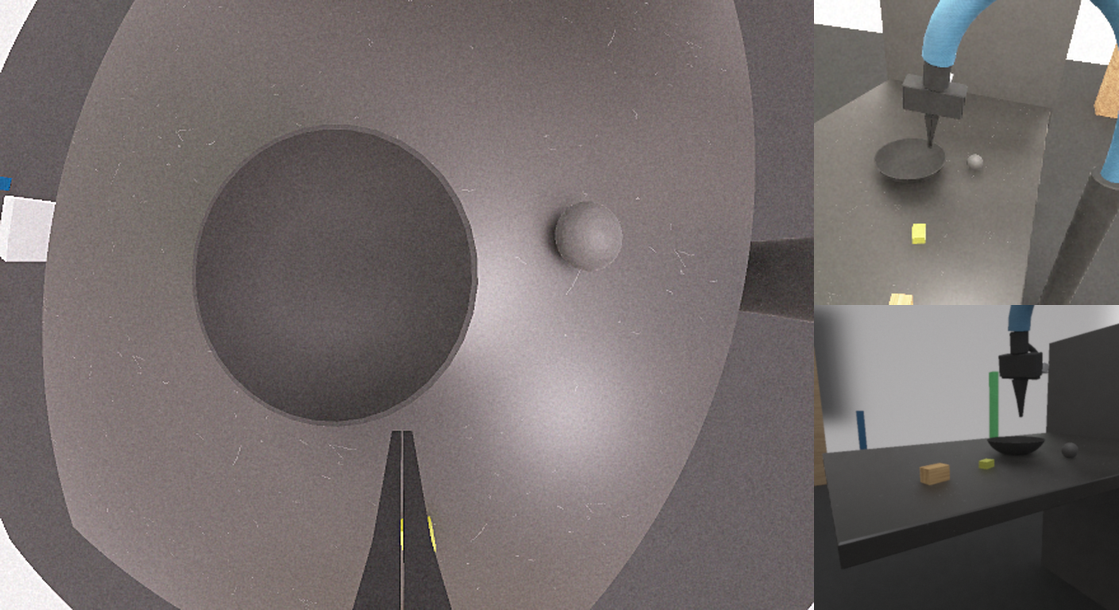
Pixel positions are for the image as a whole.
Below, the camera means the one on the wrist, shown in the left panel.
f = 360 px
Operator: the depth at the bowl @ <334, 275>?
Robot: approx. 21 centimetres
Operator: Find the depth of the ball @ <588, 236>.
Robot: approx. 16 centimetres
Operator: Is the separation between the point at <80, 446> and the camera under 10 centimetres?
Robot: no
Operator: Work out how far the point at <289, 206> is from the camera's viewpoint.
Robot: approx. 20 centimetres
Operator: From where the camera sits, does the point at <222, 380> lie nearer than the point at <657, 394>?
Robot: no
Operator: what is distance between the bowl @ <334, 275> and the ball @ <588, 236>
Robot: approx. 14 centimetres
